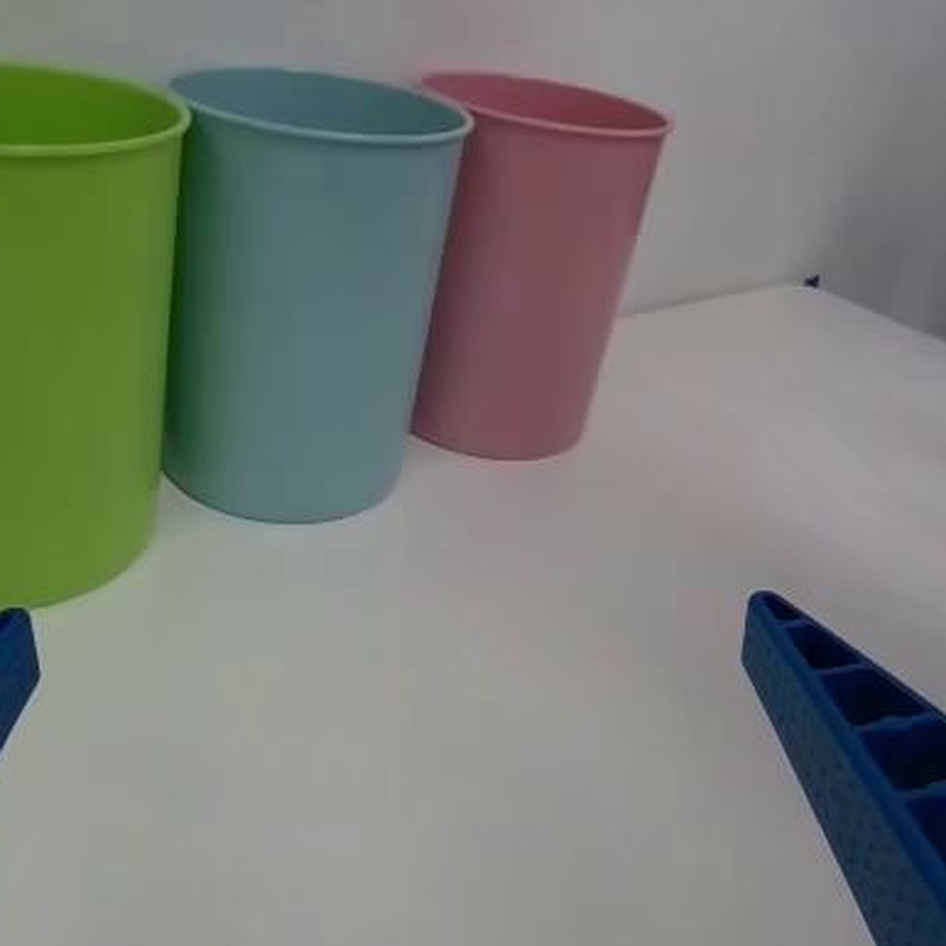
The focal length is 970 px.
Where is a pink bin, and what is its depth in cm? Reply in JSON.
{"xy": [547, 214], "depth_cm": 57.0}
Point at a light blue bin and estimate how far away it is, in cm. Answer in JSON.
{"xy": [310, 251], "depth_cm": 46.9}
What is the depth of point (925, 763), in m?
0.12
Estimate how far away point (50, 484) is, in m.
0.43
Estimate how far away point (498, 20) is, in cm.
67.6
